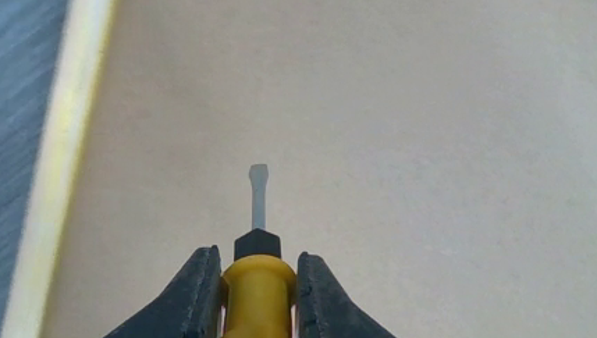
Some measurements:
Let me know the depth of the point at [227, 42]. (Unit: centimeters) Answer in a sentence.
From the lens, the point at [227, 42] is about 24.7 cm away.

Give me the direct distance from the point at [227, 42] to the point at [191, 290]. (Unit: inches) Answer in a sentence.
The distance separating the point at [227, 42] and the point at [191, 290] is roughly 6.1 in.

